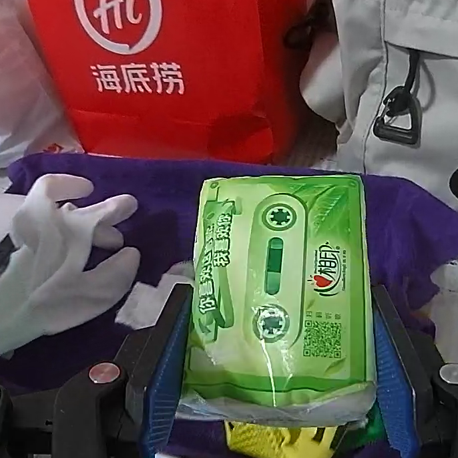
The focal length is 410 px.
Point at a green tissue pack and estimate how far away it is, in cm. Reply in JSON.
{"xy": [280, 348], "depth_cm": 9.4}
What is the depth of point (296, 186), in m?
0.125
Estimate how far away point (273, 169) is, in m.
0.299
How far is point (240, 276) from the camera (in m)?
0.108
